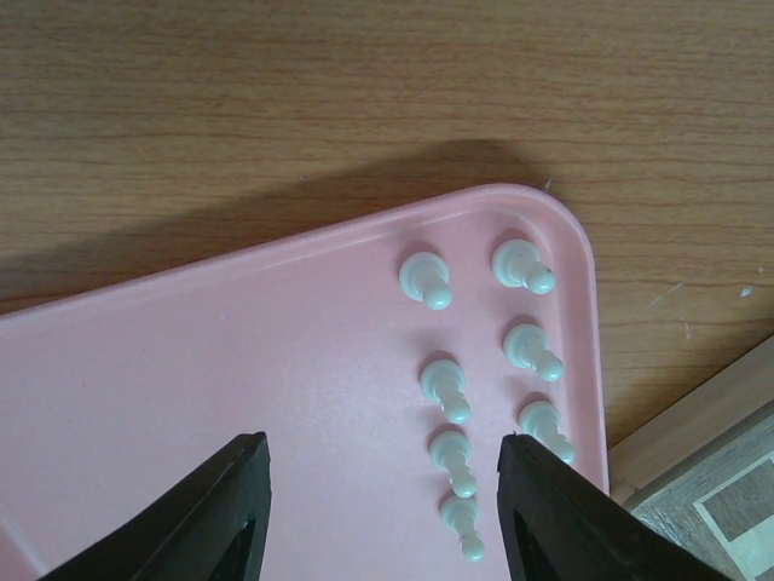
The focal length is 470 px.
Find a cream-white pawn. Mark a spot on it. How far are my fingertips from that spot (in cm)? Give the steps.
Where the fingertips would meet: pixel (386, 463), depth ≈ 9.5 cm
Cream-white pawn: pixel (538, 418), depth ≈ 17.4 cm
Forward = object depth − fingertip depth = 17.4 − 9.5 = 7.9 cm
Right of the fingertips ≈ 5.7 cm
Down from the fingertips ≈ 1.2 cm
Straight-line distance = √(forward² + right² + down²) = √(7.9² + 5.7² + 1.2²) = 9.8 cm
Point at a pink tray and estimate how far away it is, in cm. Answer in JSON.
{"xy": [294, 338], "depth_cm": 15.5}
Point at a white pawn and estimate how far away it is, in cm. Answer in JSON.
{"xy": [517, 265], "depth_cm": 14.8}
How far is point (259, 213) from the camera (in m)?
0.142
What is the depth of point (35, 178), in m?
0.129
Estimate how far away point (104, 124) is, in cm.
12.7
